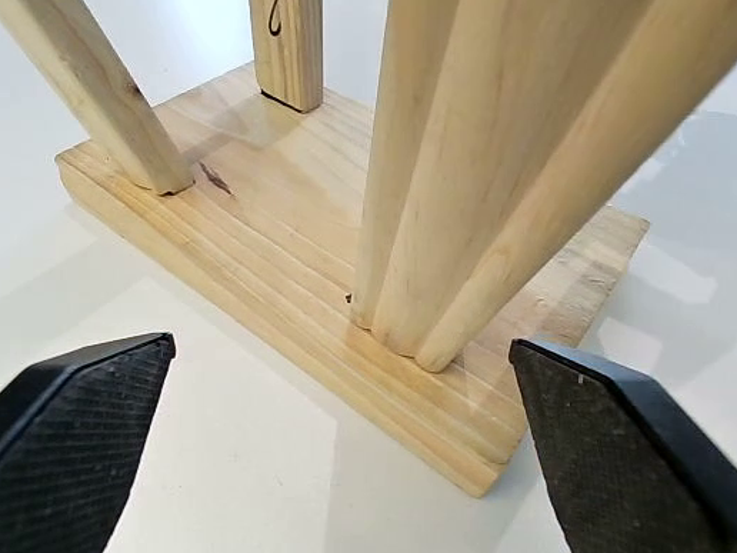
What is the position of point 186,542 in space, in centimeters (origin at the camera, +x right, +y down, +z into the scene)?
(-5.9, 8.7, 13.4)

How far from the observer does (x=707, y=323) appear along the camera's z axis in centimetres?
20.8

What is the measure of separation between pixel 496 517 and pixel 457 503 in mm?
14

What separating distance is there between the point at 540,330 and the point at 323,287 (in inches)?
3.30

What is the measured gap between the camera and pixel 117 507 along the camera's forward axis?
7.5cm

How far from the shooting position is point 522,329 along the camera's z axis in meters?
0.142

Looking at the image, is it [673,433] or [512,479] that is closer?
[673,433]

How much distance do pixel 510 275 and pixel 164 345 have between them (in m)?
0.083

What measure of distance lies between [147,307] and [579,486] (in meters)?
0.186

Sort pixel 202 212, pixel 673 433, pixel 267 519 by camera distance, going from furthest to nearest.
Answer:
pixel 202 212 > pixel 267 519 > pixel 673 433

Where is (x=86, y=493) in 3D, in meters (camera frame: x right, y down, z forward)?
(-0.045, 0.035, 0.066)

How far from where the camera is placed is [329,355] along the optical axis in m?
0.158

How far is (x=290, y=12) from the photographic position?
0.750 feet

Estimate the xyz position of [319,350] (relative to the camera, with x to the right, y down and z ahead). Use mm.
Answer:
(-19, 28, 160)

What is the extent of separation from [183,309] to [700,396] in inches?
8.93

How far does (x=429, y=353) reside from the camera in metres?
0.150

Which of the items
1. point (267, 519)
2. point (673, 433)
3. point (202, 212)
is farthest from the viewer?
point (202, 212)

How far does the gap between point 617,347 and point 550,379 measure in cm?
13.5

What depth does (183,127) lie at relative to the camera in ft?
0.771

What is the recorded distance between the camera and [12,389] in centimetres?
6.2

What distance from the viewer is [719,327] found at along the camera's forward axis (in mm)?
207

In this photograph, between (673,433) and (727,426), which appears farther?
(727,426)

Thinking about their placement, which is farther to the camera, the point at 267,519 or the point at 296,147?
the point at 296,147
